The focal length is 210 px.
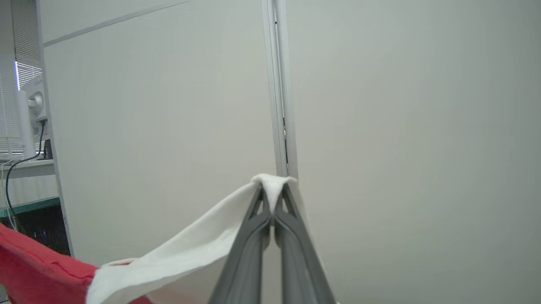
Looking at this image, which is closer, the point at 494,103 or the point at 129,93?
the point at 494,103

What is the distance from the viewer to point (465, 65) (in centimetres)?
40.4

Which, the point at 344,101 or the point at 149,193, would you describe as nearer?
the point at 344,101

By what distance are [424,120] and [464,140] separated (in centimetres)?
9.0

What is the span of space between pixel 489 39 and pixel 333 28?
32.4 cm

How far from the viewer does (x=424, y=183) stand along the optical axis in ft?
1.421

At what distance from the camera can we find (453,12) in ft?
1.333

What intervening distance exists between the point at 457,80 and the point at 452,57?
4.8 centimetres

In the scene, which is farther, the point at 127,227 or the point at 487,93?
the point at 127,227

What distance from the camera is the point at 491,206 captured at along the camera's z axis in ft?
1.388

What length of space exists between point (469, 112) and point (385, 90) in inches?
6.69

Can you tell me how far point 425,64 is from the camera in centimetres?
41.1

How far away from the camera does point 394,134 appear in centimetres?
43.5

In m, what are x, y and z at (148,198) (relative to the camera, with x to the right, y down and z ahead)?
(-0.329, 0.086, 0.567)

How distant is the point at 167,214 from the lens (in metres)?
0.562

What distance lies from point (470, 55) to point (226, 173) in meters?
0.580

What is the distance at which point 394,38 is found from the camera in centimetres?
42.0

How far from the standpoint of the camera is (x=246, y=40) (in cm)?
49.7

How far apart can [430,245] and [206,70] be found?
0.651 metres

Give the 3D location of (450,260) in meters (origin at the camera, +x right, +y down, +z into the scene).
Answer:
(0.400, 0.208, 0.444)

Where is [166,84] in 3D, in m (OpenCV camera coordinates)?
(-0.256, -0.204, 0.517)
